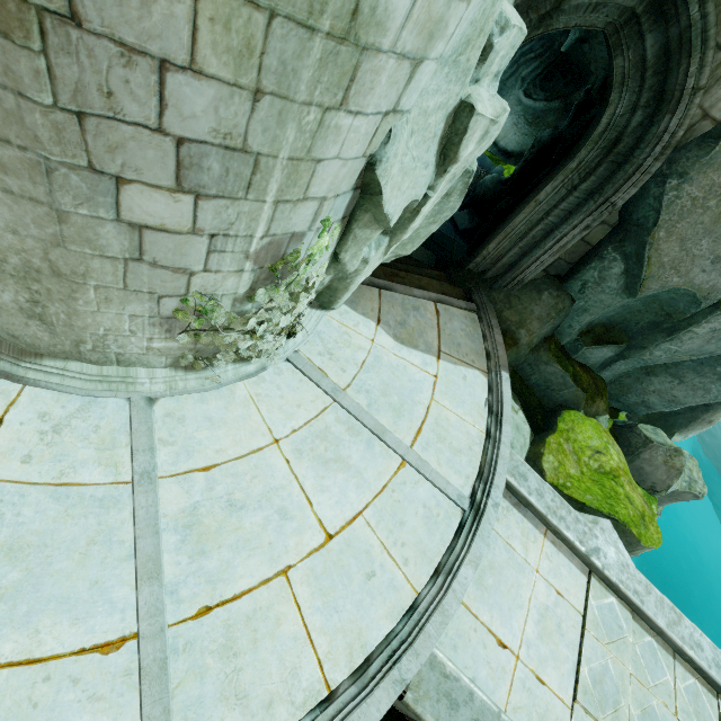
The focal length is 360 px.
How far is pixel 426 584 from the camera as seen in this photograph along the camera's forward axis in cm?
484

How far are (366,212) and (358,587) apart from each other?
4460 millimetres

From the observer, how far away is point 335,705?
3.73m

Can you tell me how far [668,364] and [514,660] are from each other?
8158mm

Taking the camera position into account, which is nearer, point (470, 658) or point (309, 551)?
point (309, 551)

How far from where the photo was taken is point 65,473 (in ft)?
12.2

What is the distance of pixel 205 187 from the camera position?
257 cm

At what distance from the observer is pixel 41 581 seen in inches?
129

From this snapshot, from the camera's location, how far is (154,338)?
3.93 metres

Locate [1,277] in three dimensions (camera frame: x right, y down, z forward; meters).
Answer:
(-3.01, -0.69, 3.03)

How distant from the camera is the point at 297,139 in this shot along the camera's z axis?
2.54 metres

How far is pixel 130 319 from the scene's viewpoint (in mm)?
3580

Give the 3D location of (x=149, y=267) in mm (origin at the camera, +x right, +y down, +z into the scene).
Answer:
(-1792, -789, 3059)

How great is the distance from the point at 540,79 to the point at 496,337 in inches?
478

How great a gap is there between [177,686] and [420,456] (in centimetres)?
395

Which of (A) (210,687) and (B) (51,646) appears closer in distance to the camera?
(B) (51,646)

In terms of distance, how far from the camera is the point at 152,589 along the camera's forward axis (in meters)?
3.56

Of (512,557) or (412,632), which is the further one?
(512,557)

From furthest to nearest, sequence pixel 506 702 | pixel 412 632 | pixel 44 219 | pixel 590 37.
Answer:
1. pixel 590 37
2. pixel 506 702
3. pixel 412 632
4. pixel 44 219

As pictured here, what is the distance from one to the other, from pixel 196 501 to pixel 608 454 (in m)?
8.86

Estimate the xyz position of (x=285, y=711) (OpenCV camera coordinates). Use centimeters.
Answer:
(-75, 349, 359)

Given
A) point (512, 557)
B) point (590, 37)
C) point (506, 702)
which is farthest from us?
point (590, 37)

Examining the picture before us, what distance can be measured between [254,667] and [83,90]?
4.88 m
